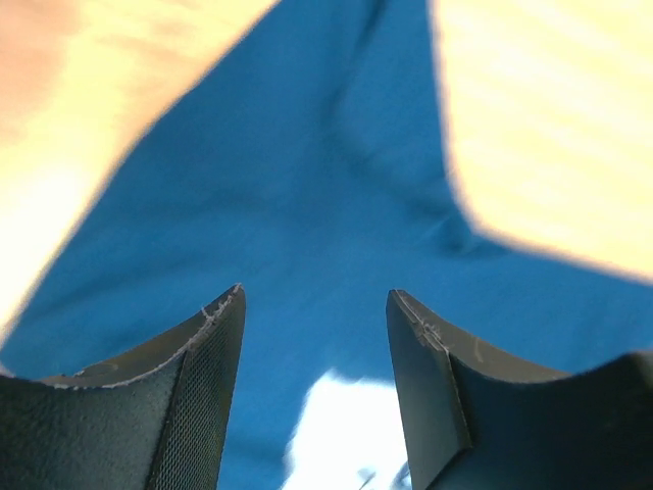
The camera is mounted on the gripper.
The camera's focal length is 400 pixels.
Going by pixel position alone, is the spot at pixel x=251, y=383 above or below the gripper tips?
below

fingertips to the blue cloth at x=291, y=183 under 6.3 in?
yes

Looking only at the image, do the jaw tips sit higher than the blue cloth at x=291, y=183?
no

